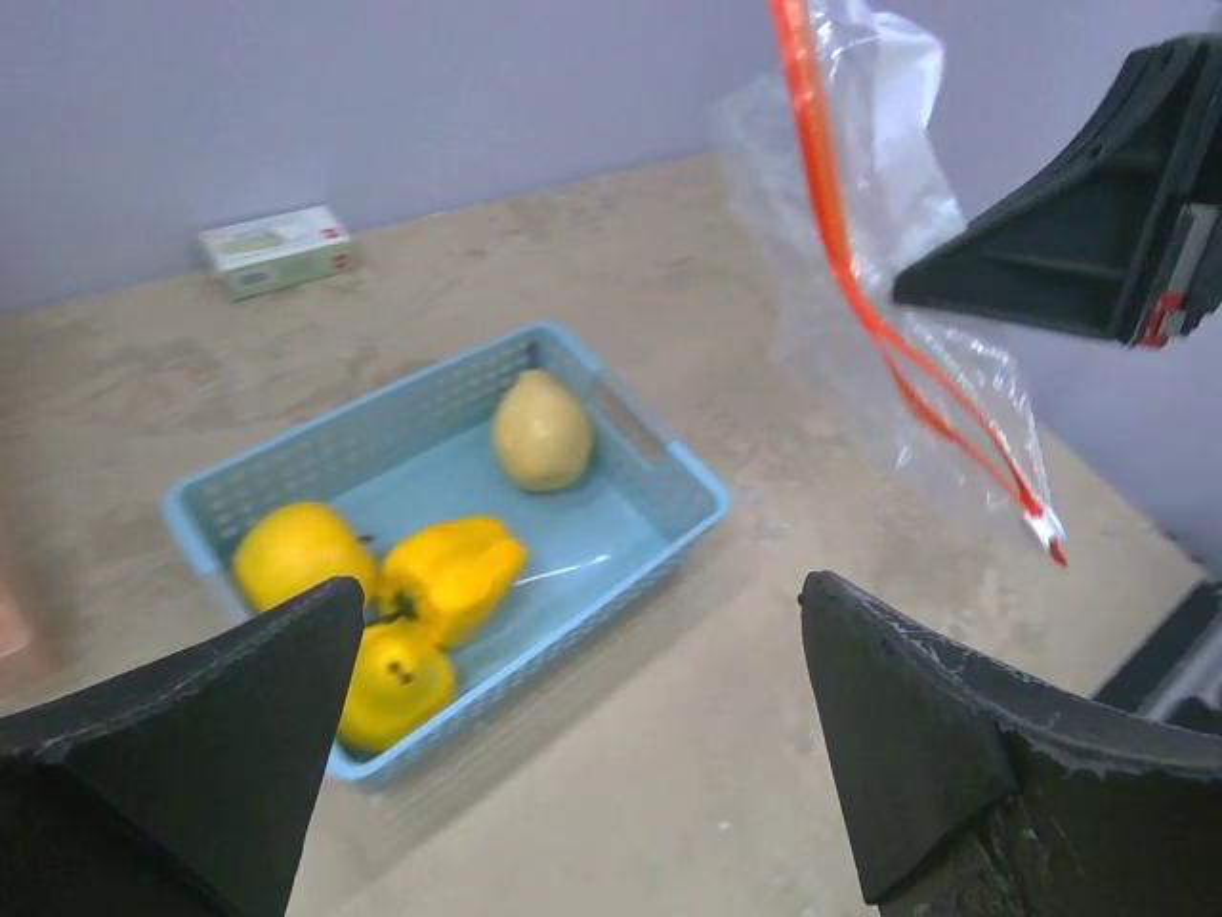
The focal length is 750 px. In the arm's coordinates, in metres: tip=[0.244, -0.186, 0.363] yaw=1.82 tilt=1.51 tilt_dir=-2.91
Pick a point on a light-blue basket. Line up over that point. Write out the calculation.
Light-blue basket: pixel (401, 459)
Where the gripper would land: (477, 887)
Offset right in the image ≈ -0.088 m
Offset up in the image ≈ 0.274 m
Image right, in the arm's axes = (cos(yaw), sin(yaw)) = (cos(1.82), sin(1.82)) = (-0.247, 0.969)
Image up, in the arm's axes = (-sin(yaw), cos(yaw)) = (-0.969, -0.247)
Move = offset right × image right + offset up × image up = -0.088 × (-0.247, 0.969) + 0.274 × (-0.969, -0.247) = (-0.244, -0.153) m
New position = tip + move = (0.244, -0.186) + (-0.244, -0.153) = (0.000, -0.339) m
Length of the move = √((-0.244)² + (-0.153)²) = 0.288 m
Lined up already (within 0.02 m)? 0.288 ≥ 0.02, so no
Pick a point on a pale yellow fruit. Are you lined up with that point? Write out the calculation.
Pale yellow fruit: pixel (541, 425)
Where the gripper would land: (477, 887)
Offset right in the image ≈ 0.010 m
Offset up in the image ≈ 0.281 m
Image right, in the arm's axes = (cos(yaw), sin(yaw)) = (cos(1.82), sin(1.82)) = (-0.247, 0.969)
Image up, in the arm's axes = (-sin(yaw), cos(yaw)) = (-0.969, -0.247)
Move = offset right × image right + offset up × image up = 0.010 × (-0.247, 0.969) + 0.281 × (-0.969, -0.247) = (-0.275, -0.060) m
New position = tip + move = (0.244, -0.186) + (-0.275, -0.060) = (-0.031, -0.246) m
Length of the move = √((-0.275)² + (-0.060)²) = 0.281 m
Lined up (within 0.02 m)? 0.281 ≥ 0.02, so no
